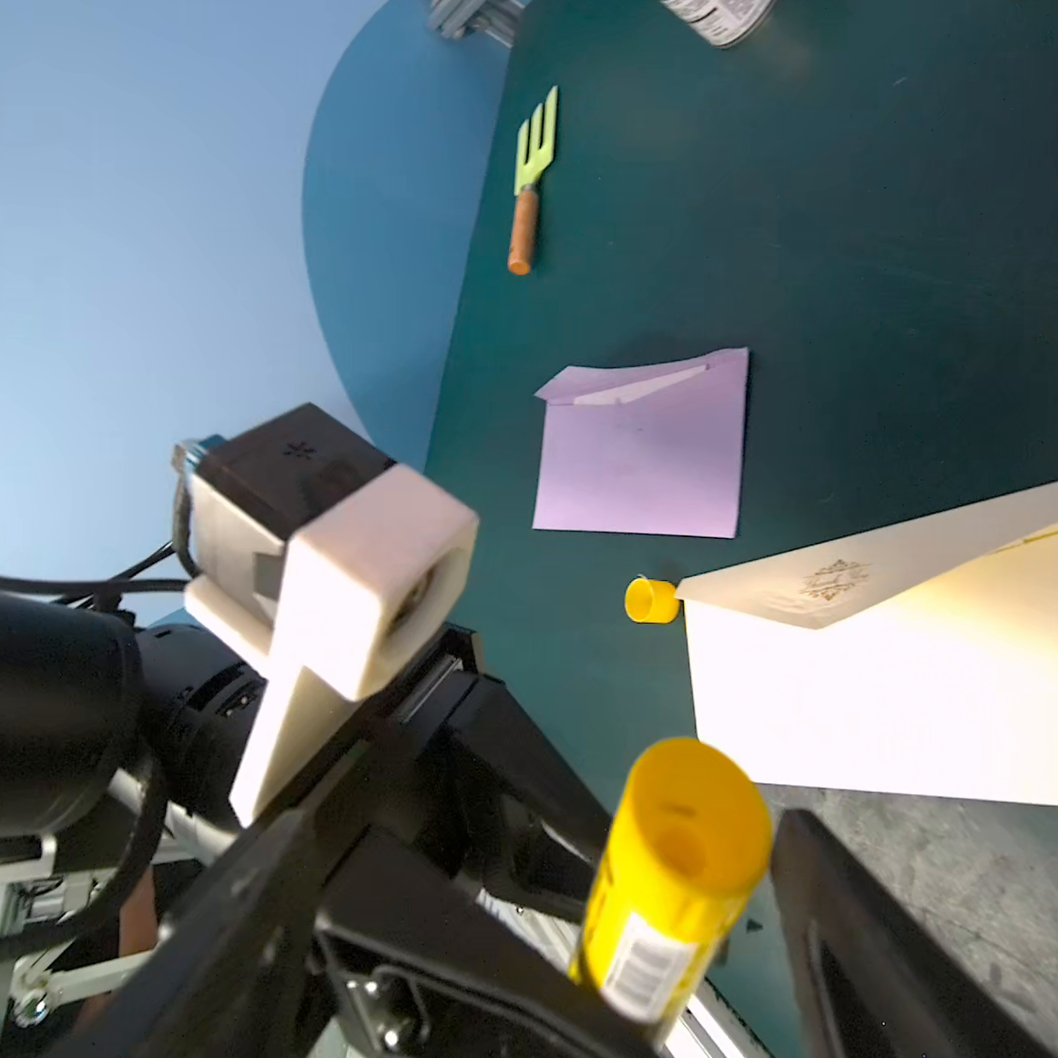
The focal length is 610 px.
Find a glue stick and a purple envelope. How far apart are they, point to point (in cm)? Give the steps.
Glue stick: pixel (689, 838), depth ≈ 9.7 cm
Purple envelope: pixel (641, 435), depth ≈ 44.5 cm
Offset across the image ≈ 11.2 cm
Depth offset = 44.5 − 9.7 = 34.8 cm
Straight-line distance = √(offset across the image² + depth offset²) = √(11.2² + 34.8²) = 36.6 cm
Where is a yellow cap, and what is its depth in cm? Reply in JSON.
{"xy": [653, 605], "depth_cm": 38.7}
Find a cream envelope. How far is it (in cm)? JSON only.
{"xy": [962, 651], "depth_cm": 26.0}
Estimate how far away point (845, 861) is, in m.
0.083
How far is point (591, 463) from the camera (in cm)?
49.1
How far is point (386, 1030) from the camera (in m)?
0.133
